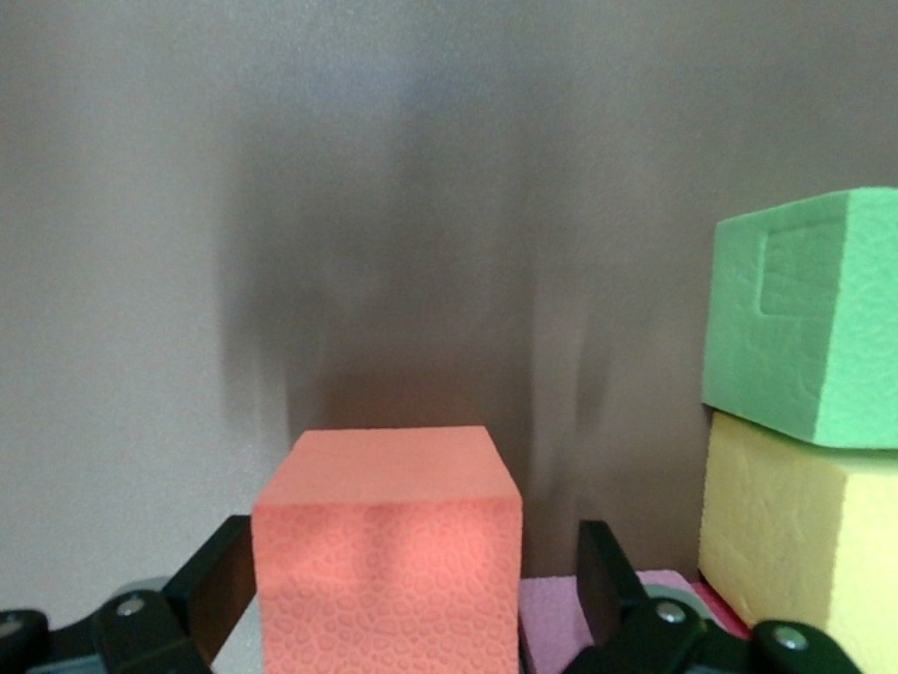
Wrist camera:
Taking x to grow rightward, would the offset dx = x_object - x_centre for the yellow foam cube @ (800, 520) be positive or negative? Positive.
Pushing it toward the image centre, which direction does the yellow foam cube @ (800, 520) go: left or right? Left.
